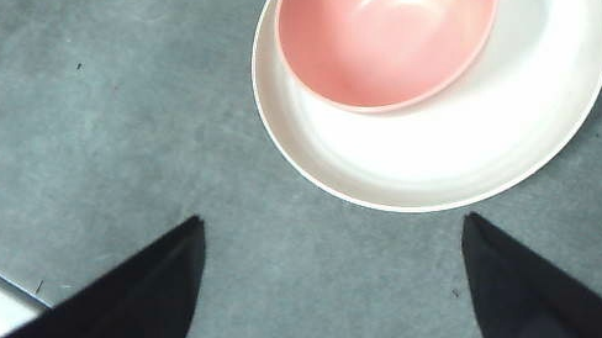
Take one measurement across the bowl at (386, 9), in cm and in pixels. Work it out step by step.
Real size ≈ 11.7 cm
Opposite edges: (279, 8), (494, 8)
Size in the image = 494 − 279 = 215 px
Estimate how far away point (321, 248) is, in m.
0.314
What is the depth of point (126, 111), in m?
0.387
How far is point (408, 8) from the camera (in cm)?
34.9
